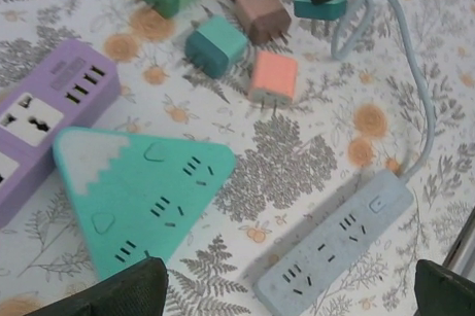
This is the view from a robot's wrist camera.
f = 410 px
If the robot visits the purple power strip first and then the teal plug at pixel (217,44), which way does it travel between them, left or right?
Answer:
right
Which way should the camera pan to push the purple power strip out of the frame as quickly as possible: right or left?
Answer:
right
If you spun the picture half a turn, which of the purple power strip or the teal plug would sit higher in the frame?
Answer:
the purple power strip
